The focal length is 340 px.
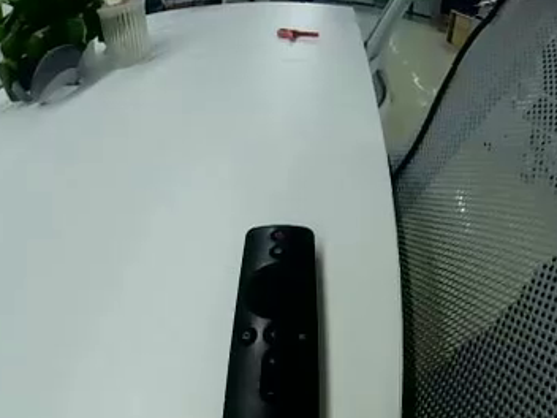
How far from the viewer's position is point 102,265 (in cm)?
18.0

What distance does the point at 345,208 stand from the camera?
215 mm

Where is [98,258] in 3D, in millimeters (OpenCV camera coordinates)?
(-111, 27, 184)

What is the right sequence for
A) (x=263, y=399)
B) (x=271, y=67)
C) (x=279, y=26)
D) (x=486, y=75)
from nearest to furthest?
(x=263, y=399) < (x=486, y=75) < (x=271, y=67) < (x=279, y=26)

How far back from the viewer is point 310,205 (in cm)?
21.7

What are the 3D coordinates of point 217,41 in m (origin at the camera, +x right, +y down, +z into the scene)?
(-0.117, -0.337, 0.601)

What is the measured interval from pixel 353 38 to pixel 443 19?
5.68 meters

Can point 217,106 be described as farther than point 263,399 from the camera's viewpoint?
Yes

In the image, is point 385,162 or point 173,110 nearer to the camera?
point 385,162

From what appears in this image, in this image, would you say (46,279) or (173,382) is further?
(46,279)

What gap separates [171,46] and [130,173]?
47.7 centimetres

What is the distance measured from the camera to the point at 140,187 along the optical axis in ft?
0.78

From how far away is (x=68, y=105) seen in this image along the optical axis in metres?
0.41

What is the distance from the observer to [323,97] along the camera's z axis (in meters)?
0.36

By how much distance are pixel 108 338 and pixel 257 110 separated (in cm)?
25.8

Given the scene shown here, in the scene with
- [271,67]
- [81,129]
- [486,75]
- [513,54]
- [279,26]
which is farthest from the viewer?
[279,26]

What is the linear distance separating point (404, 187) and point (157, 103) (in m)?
0.28

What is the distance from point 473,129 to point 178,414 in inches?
9.00

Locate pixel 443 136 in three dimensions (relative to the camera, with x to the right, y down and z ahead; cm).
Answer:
(11.7, -5.6, 21.6)

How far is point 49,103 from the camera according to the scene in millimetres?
434

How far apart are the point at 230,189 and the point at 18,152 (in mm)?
299

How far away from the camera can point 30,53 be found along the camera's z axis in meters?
0.42

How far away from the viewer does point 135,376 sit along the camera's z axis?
0.13m
